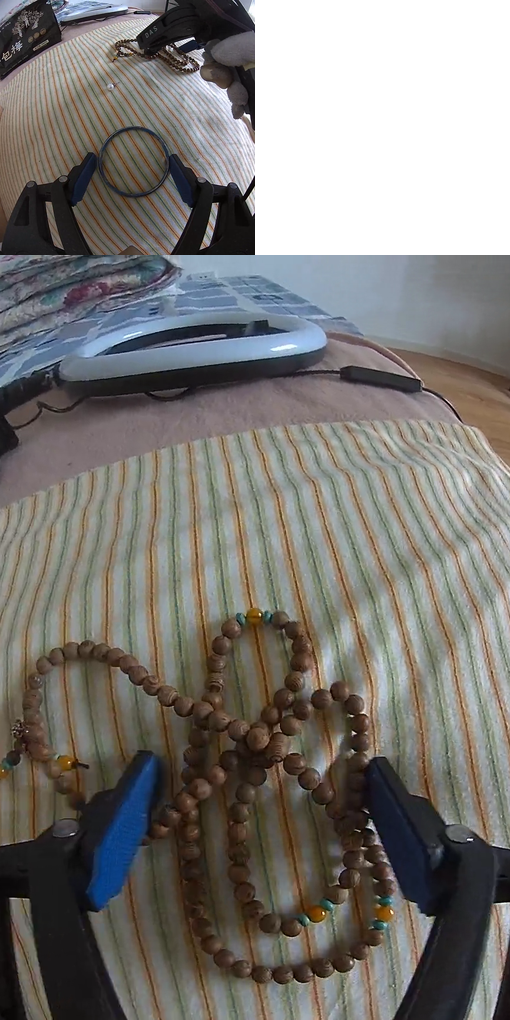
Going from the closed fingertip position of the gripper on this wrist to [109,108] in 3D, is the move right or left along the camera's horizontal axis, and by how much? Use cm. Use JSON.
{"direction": "left", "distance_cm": 2.4}

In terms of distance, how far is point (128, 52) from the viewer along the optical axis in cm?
17.4

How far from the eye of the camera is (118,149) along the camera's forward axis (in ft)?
0.385

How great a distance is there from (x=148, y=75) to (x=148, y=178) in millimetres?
130

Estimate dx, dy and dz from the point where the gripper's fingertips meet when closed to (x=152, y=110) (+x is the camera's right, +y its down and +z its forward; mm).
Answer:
(25, -50, 3)

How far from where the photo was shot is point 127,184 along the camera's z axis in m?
0.105

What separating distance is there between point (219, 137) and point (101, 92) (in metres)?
0.161

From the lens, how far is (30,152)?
0.370 ft

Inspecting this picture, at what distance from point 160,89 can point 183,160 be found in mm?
91

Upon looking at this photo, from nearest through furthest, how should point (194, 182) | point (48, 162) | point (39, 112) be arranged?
point (194, 182) → point (48, 162) → point (39, 112)

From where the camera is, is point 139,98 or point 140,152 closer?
point 140,152

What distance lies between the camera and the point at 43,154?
4.40 inches

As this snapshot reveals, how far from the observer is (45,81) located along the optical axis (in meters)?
0.154

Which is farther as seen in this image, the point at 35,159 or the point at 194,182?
the point at 35,159

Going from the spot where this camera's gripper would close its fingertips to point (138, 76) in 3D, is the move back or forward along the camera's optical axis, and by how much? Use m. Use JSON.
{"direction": "forward", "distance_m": 0.021}

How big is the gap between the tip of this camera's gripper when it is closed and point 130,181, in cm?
3.2

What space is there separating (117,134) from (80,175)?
2.25 inches

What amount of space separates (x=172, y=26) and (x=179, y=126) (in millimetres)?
105

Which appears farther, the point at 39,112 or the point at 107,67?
the point at 107,67

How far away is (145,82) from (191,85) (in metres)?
0.068

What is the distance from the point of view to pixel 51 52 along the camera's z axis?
18.9cm

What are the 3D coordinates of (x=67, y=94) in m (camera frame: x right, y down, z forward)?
(-0.079, -0.042, 0.142)

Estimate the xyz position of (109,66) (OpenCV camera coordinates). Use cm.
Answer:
(-2.7, -8.9, 16.0)

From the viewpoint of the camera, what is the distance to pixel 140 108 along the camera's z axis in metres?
0.135

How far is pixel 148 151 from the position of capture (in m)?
0.117

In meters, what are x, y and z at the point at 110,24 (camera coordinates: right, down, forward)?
(-0.051, -0.287, 0.243)

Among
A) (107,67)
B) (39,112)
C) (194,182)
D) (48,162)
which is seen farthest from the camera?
(107,67)
